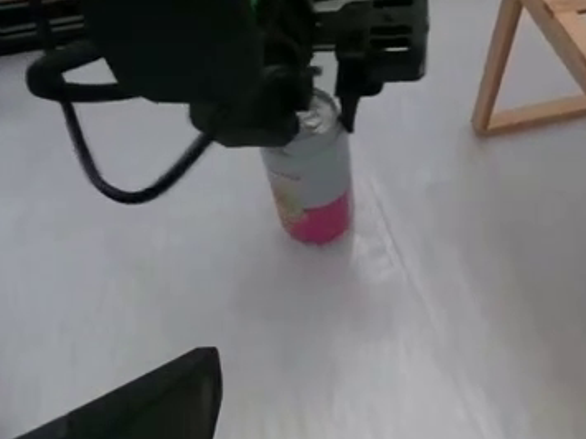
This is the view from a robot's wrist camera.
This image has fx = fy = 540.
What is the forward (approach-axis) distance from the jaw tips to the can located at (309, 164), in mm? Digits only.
281

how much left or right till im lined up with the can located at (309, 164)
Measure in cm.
5.3 left

